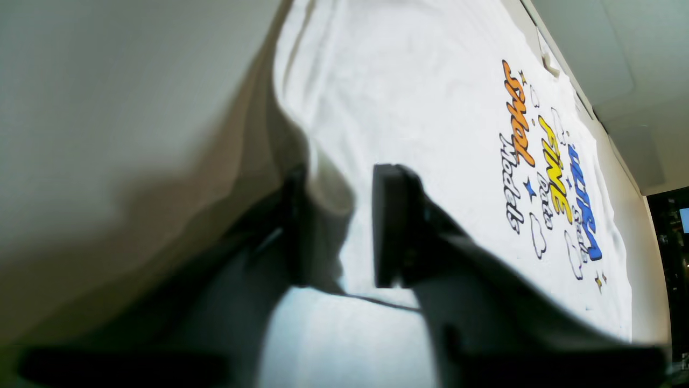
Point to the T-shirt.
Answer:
(420, 81)

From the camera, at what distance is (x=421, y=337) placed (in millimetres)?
153

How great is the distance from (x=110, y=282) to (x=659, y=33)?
0.753 meters

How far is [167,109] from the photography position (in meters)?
0.104

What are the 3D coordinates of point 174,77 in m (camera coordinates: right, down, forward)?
(-0.065, -0.044, 0.107)

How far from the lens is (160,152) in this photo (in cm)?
10.0

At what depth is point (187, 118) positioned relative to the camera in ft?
0.352

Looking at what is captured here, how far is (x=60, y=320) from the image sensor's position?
3.06 inches

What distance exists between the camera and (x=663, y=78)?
0.516 m

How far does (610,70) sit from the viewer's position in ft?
1.749

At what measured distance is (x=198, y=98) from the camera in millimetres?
111

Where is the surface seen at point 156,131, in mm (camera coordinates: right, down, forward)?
(-67, -23, 100)
